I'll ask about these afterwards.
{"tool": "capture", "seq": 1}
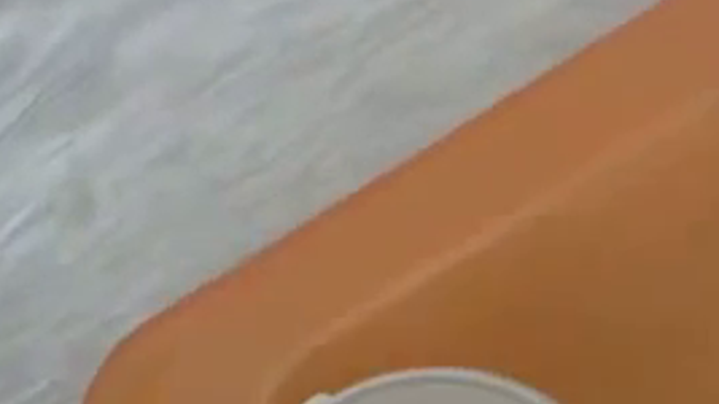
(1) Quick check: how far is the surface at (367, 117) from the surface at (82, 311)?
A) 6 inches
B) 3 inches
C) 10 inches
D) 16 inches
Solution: B)
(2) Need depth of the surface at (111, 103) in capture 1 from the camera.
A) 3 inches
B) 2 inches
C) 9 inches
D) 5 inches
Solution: C)
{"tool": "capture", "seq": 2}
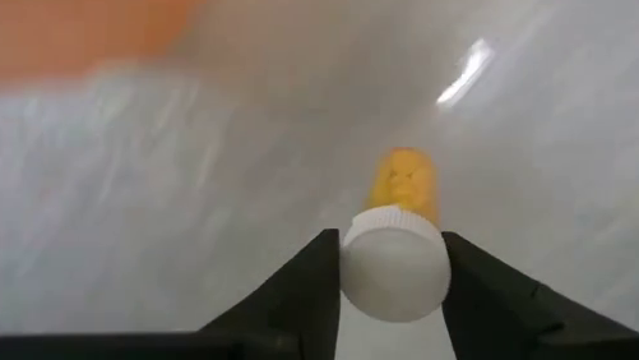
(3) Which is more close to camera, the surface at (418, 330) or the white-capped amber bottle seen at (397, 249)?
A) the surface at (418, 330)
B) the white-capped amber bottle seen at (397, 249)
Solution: B)
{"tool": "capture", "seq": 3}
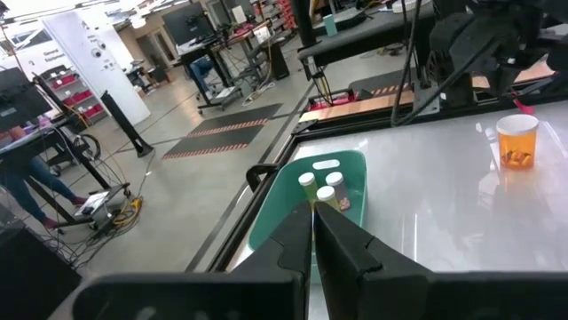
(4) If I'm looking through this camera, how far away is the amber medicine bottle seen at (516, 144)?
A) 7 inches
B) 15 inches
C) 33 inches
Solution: B)
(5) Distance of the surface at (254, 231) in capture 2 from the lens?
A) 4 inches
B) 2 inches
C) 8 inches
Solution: C)
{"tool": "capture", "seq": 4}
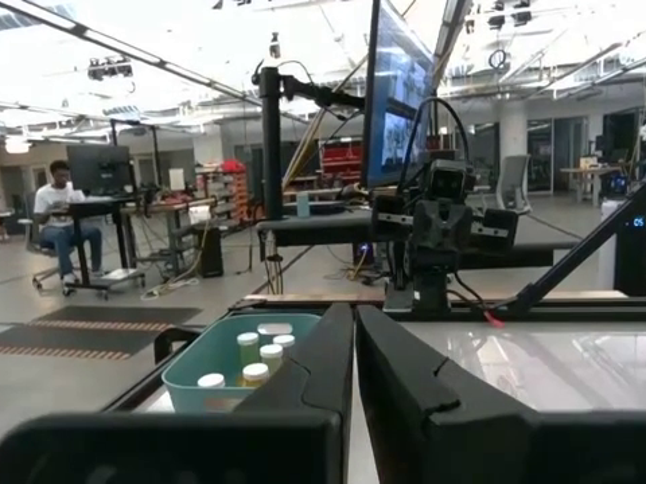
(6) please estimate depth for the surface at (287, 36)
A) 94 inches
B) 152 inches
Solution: B)
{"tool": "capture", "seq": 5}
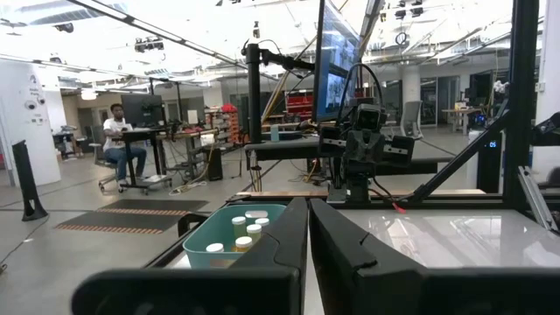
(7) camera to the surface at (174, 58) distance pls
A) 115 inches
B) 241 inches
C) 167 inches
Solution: C)
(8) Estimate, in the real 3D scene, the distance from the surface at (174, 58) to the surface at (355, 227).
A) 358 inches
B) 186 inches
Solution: B)
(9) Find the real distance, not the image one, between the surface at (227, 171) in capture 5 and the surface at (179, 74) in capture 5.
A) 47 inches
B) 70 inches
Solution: B)
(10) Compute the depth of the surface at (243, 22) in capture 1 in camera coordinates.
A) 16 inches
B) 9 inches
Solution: B)
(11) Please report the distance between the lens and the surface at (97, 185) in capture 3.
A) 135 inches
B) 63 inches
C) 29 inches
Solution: A)
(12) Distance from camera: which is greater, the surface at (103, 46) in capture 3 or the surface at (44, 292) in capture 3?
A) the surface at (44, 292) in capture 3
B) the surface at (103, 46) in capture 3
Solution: B)
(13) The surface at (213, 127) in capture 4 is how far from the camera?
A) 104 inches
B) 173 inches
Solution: B)
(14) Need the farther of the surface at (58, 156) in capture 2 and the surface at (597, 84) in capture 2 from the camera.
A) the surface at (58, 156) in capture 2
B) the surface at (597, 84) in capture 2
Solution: A)
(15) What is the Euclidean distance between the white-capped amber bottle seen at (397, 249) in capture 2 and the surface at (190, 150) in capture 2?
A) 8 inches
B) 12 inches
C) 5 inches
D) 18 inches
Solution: C)
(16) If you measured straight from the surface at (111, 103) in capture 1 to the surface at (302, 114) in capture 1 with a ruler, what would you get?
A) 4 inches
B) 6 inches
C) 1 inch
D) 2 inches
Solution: D)
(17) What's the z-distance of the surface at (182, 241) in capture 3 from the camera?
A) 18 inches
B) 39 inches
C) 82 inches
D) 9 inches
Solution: C)
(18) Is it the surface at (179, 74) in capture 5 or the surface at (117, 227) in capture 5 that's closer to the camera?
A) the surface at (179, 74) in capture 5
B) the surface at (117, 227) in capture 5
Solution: B)
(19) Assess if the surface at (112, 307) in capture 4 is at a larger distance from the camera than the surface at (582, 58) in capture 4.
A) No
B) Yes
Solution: A)
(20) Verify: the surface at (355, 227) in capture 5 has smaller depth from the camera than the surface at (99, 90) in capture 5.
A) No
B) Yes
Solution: B)
